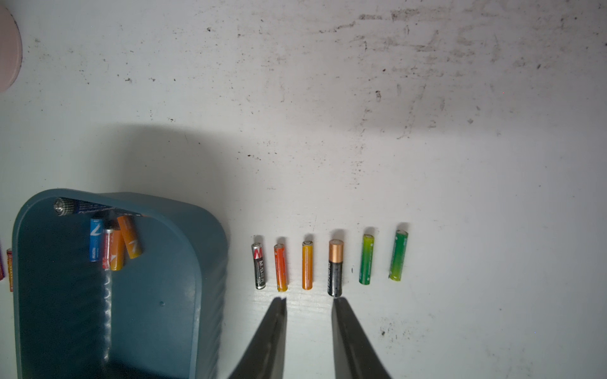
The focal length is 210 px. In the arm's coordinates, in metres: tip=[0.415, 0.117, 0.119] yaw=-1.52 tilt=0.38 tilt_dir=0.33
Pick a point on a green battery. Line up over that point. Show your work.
Green battery: pixel (401, 237)
Where the gripper would land: (316, 232)
Gap right in the image ≈ 0.076 m
Gap up in the image ≈ 0.001 m
Image right, in the arm's axes = (cos(yaw), sin(yaw)) = (cos(-1.52), sin(-1.52)) = (0.051, -0.999)
Image up, in the arm's axes = (-sin(yaw), cos(yaw)) = (0.999, 0.051)
Move = gap right * image right + gap up * image up = 0.076 * (0.051, -0.999) + 0.001 * (0.999, 0.051) = (0.005, -0.076) m
Target = tip + move = (0.415, 0.117) + (0.005, -0.076) = (0.420, 0.041) m
Length of the move = sqrt(0.005^2 + (-0.076)^2) = 0.076 m
Lined up before the move (within 0.02 m)? 0.076 >= 0.02, so no
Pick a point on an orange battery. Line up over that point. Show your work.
Orange battery: pixel (125, 220)
Where the gripper would land: (316, 232)
Gap right in the image ≈ -0.197 m
Gap up in the image ≈ 0.008 m
Image right, in the arm's axes = (cos(yaw), sin(yaw)) = (cos(-1.52), sin(-1.52)) = (0.051, -0.999)
Image up, in the arm's axes = (-sin(yaw), cos(yaw)) = (0.999, 0.051)
Move = gap right * image right + gap up * image up = -0.197 * (0.051, -0.999) + 0.008 * (0.999, 0.051) = (-0.002, 0.197) m
Target = tip + move = (0.415, 0.117) + (-0.002, 0.197) = (0.413, 0.314) m
Length of the move = sqrt((-0.002)^2 + 0.197^2) = 0.197 m
Lined up before the move (within 0.02 m)? 0.197 >= 0.02, so no
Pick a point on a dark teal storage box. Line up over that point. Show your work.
Dark teal storage box: pixel (167, 286)
Where the gripper would land: (316, 232)
Gap right in the image ≈ -0.160 m
Gap up in the image ≈ -0.061 m
Image right, in the arm's axes = (cos(yaw), sin(yaw)) = (cos(-1.52), sin(-1.52)) = (0.051, -0.999)
Image up, in the arm's axes = (-sin(yaw), cos(yaw)) = (0.999, 0.051)
Move = gap right * image right + gap up * image up = -0.160 * (0.051, -0.999) + (-0.061) * (0.999, 0.051) = (-0.069, 0.157) m
Target = tip + move = (0.415, 0.117) + (-0.069, 0.157) = (0.346, 0.274) m
Length of the move = sqrt((-0.069)^2 + 0.157^2) = 0.171 m
Lined up before the move (within 0.02 m)? 0.171 >= 0.02, so no
